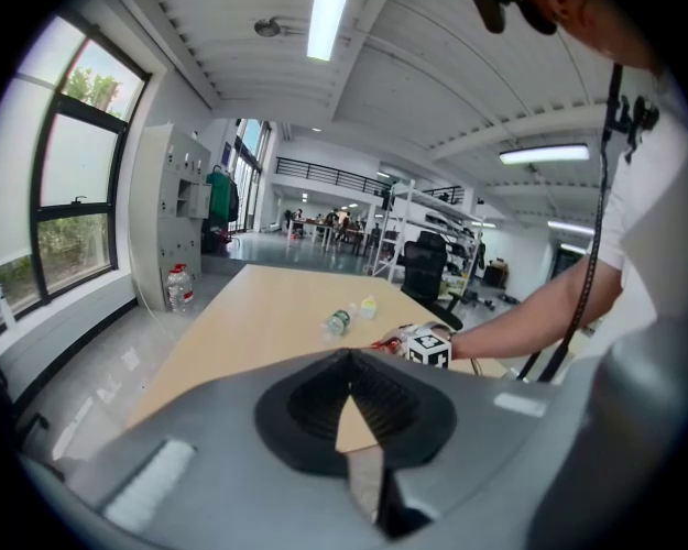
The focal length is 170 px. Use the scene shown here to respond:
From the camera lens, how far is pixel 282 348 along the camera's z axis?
0.461m

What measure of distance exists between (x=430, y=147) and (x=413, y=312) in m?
3.047

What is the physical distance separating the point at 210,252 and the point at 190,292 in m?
1.266

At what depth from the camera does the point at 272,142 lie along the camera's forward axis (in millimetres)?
4522

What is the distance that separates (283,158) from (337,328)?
21.121ft

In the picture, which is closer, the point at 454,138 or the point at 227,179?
the point at 454,138

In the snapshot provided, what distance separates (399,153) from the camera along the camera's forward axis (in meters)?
2.306

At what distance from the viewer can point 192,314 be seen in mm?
1491

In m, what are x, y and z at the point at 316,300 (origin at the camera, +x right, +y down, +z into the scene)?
(-0.132, 0.125, 0.782)

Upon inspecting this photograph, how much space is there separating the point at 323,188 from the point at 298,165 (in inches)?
48.15

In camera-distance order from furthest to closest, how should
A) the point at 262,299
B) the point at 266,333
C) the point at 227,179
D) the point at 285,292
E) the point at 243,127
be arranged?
the point at 243,127
the point at 227,179
the point at 285,292
the point at 262,299
the point at 266,333

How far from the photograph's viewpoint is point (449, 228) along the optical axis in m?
2.512

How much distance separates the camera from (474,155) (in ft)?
6.424

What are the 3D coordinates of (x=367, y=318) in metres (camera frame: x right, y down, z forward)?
(0.101, 0.190, 0.705)

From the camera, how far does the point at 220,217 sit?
246.1 centimetres

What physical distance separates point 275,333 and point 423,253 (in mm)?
1416

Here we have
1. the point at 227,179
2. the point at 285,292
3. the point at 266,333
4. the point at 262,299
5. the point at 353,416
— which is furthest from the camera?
the point at 227,179

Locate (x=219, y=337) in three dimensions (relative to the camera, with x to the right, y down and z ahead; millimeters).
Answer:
(-380, 195, 423)

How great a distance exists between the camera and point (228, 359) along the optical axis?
364 mm

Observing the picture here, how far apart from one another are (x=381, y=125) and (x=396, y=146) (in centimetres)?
43.8

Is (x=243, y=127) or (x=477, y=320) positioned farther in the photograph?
(x=243, y=127)

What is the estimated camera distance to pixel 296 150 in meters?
4.850

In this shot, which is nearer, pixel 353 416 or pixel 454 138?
pixel 353 416
